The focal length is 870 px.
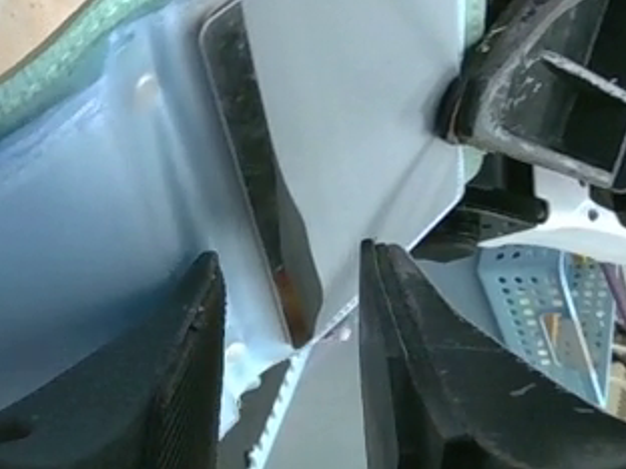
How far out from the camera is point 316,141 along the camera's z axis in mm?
145

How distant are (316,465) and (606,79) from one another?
372 millimetres

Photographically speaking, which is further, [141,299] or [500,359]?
[141,299]

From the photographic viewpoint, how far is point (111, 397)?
0.087 m

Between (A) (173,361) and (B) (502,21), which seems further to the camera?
(B) (502,21)

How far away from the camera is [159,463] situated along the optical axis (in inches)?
3.20

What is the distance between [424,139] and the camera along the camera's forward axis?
17.3 centimetres

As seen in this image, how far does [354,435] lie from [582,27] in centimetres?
42.1

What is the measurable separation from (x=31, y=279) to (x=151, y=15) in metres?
0.037

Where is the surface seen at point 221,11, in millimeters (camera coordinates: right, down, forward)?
(-13, -31, 117)

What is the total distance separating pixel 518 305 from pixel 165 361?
78.1 cm

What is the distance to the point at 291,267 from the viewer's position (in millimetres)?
156

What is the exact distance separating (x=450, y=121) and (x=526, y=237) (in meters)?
0.311

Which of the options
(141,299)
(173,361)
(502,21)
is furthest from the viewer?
(502,21)

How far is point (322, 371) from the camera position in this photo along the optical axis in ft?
1.842

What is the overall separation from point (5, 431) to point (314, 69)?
7.8 cm

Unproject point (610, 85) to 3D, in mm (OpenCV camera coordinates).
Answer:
(75, -38, 218)

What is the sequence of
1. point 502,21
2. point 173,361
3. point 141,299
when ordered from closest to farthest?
point 173,361 < point 141,299 < point 502,21

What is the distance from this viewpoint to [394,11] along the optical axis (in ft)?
0.475

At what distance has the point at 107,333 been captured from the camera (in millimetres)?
124

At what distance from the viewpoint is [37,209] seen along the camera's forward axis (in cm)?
10.4

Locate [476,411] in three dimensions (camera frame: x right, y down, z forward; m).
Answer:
(0.016, 0.017, 0.086)

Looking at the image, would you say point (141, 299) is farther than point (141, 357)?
Yes
